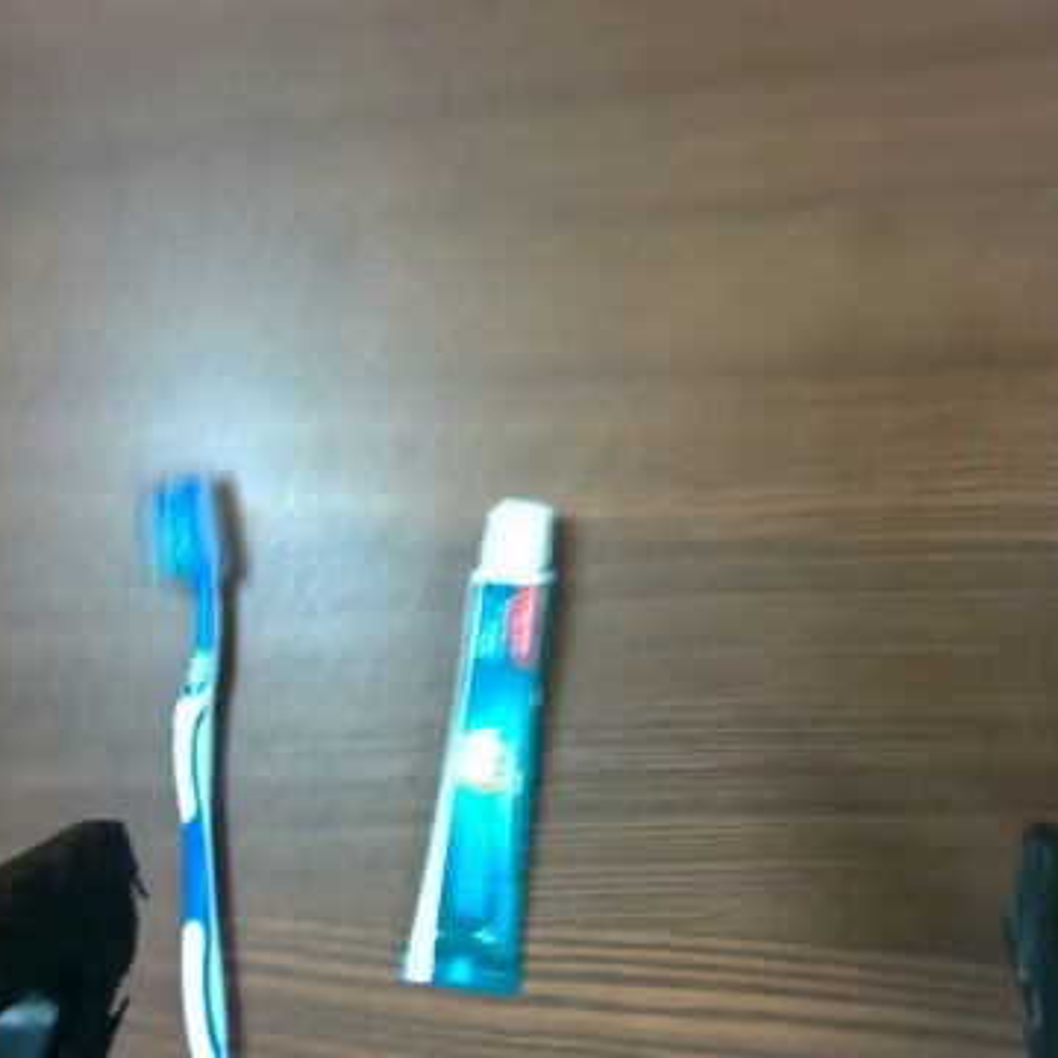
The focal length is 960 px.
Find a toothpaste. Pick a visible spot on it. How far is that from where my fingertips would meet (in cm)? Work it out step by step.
Where the fingertips would meet: pixel (568, 869), depth ≈ 9.5 cm
Toothpaste: pixel (468, 921), depth ≈ 27.9 cm
Ahead = object depth - fingertip depth = 27.9 - 9.5 = 18.4 cm
Right of the fingertips ≈ -3.1 cm
Down from the fingertips ≈ 8.1 cm
Straight-line distance = √(ahead² + right² + down²) = √(18.4² + (-3.1)² + 8.1²) = 20.3 cm
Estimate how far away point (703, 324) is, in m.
0.298
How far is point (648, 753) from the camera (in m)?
0.286
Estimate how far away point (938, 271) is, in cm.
29.1
